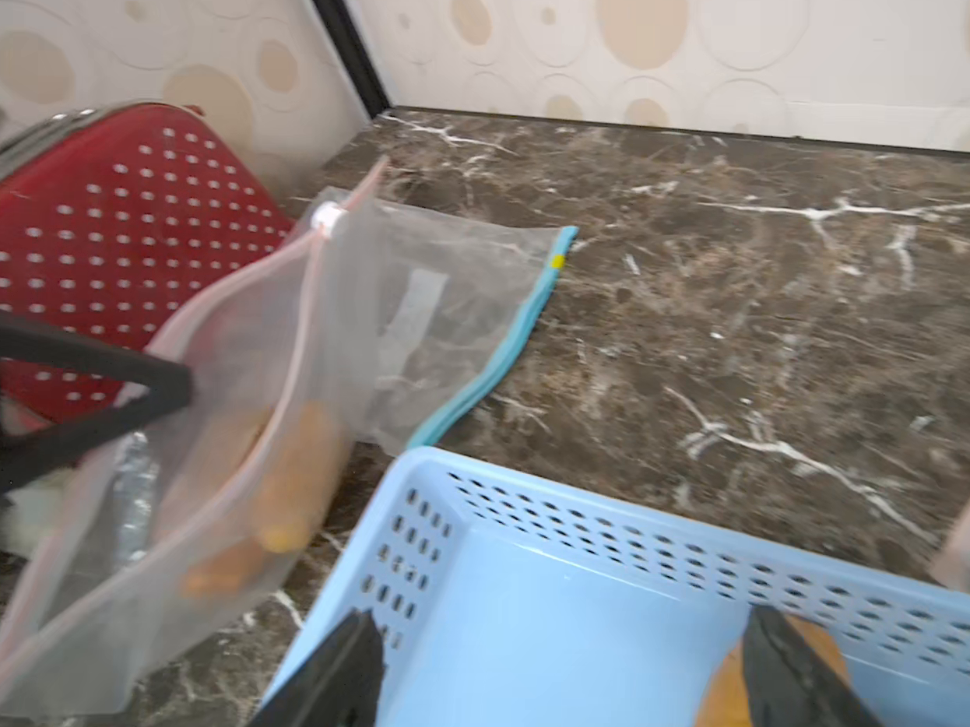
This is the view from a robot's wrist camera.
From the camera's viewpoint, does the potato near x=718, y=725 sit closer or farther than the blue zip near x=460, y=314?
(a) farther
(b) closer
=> b
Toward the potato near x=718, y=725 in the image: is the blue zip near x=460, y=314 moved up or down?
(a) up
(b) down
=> b
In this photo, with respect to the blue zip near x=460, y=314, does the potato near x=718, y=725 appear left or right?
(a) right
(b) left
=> a
